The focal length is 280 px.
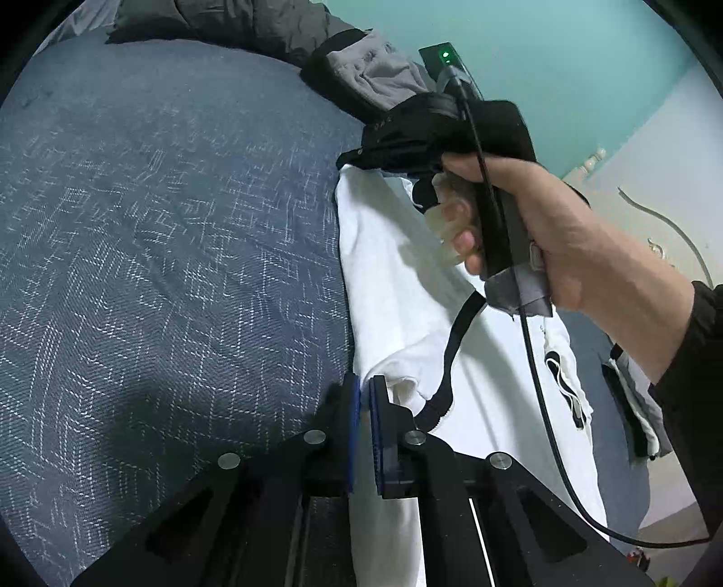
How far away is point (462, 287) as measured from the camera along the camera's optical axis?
0.235 meters

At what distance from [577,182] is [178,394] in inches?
60.76

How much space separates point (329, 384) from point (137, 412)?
0.088 metres

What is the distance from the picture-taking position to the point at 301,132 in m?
0.258

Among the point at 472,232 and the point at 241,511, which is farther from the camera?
the point at 472,232

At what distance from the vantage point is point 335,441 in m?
0.082

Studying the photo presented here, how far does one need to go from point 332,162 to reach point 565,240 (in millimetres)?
222

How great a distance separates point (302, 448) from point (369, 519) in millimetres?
61

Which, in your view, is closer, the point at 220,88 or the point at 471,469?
the point at 471,469

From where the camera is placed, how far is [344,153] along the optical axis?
24.5cm

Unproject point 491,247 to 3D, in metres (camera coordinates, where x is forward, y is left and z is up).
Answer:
(0.160, -0.081, 0.039)

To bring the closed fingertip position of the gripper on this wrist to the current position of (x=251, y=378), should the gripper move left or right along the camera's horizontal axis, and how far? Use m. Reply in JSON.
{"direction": "left", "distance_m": 0.046}

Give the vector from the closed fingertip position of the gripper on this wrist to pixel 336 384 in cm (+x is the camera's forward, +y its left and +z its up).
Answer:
(0.2, 1.2, -0.2)

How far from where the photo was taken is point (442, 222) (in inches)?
6.91

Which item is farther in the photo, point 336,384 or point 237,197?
point 237,197

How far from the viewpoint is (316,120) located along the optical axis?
11.87 inches

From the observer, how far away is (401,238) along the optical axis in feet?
0.719

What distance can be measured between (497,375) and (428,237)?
0.450 feet

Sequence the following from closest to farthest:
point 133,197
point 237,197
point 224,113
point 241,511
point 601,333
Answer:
point 241,511, point 133,197, point 237,197, point 224,113, point 601,333

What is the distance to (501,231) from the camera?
0.504 ft

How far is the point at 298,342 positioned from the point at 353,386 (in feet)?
0.121

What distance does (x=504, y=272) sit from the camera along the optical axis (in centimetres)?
15.4

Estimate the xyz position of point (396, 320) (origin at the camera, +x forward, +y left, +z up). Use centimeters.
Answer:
(16.2, -2.0, -0.7)

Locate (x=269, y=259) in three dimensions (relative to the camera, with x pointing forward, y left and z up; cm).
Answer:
(14.8, 5.1, 2.7)

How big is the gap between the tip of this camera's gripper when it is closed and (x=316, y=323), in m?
0.038

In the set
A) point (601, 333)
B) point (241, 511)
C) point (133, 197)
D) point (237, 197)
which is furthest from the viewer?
point (601, 333)

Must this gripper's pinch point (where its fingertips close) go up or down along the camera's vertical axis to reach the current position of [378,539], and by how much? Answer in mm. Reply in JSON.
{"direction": "down", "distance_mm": 68}
